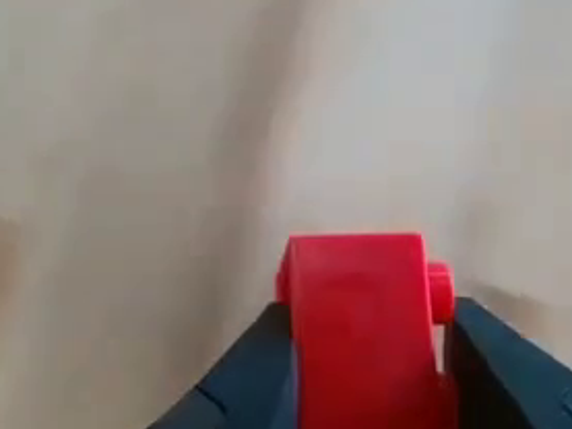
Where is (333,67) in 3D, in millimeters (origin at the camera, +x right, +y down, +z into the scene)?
(10, -30, 135)

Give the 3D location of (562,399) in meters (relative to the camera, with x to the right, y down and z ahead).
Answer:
(0.030, 0.020, 0.072)

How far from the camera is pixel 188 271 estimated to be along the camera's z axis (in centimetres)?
13.1

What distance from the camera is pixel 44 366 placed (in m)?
0.131

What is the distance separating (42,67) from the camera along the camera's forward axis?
139 millimetres

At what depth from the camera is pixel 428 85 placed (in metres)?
0.133

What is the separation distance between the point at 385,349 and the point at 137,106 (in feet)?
0.247

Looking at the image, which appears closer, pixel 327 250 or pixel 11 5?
pixel 327 250

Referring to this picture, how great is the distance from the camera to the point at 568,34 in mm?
132

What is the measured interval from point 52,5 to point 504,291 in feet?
0.355

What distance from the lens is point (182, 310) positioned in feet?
0.428

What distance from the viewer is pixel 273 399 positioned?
7.3 cm

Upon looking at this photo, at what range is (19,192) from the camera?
0.136 meters

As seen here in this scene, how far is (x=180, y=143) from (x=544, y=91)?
7.3 cm

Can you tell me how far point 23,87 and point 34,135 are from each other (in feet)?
0.034

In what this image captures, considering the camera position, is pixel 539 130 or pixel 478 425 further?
pixel 539 130

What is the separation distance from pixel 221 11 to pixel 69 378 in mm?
79

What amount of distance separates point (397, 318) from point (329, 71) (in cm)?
6.2

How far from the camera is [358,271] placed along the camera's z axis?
0.092m

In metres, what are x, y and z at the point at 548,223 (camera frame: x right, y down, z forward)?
(0.051, 0.002, 0.128)

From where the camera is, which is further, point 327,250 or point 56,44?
point 56,44
